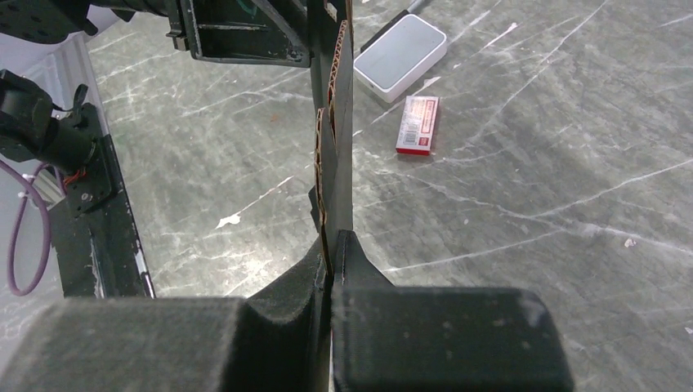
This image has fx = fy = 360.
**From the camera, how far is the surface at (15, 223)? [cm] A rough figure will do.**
52 centimeters

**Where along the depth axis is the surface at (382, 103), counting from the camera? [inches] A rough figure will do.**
17 inches

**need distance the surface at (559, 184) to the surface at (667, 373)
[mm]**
172 millimeters

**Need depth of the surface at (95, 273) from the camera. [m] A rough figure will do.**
0.45 meters

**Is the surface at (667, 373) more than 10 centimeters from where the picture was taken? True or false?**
true

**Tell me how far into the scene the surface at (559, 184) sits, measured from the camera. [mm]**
348 millimeters

